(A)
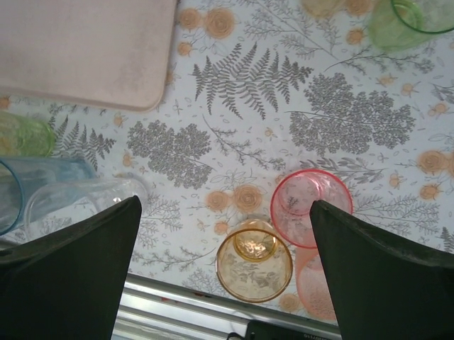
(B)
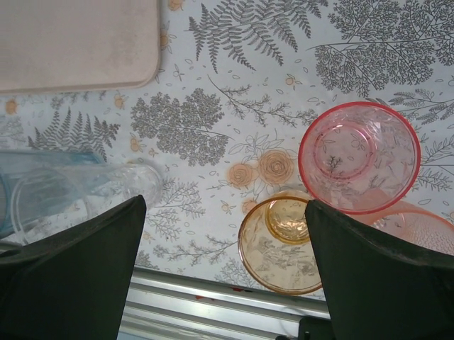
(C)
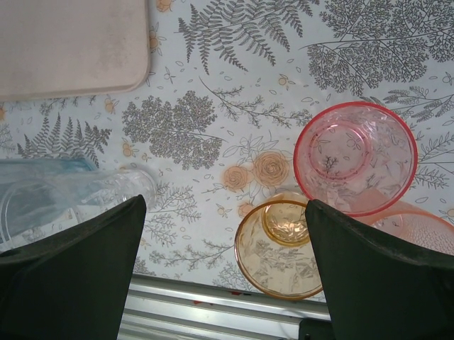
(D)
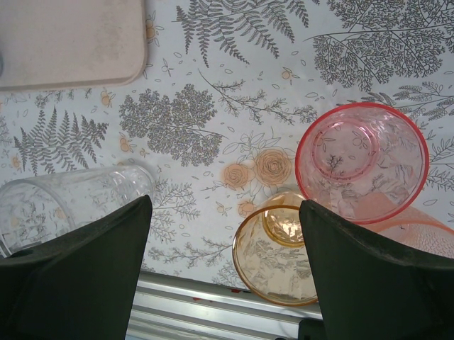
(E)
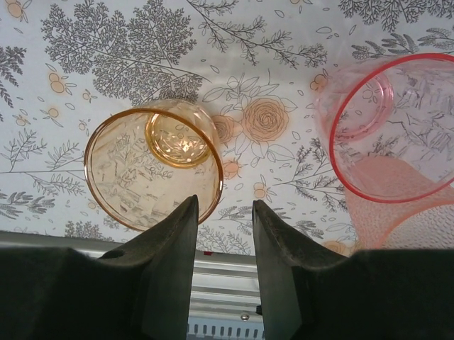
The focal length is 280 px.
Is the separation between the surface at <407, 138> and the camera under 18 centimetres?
nope

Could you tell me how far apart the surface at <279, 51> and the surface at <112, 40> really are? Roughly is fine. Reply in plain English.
Straight line: 13 centimetres.

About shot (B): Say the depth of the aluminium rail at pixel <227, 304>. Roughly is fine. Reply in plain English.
35 centimetres.

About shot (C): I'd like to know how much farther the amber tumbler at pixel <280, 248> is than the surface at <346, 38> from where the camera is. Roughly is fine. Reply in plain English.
About 4 centimetres.

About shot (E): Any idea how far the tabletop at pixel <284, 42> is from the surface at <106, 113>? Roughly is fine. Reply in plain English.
16 centimetres

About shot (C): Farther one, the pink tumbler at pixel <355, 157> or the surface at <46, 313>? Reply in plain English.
The farther one is the pink tumbler at pixel <355, 157>.

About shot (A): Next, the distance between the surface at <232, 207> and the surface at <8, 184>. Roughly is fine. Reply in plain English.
It comes to 26 centimetres.

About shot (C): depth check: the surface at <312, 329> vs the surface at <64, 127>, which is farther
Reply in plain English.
The farther one is the surface at <64, 127>.

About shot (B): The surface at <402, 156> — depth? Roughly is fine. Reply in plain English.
I'd estimate 21 centimetres.

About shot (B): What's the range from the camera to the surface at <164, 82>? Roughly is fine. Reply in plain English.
Estimated at 33 centimetres.

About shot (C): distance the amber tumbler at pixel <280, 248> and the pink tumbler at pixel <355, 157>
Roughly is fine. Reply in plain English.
13 centimetres or so.

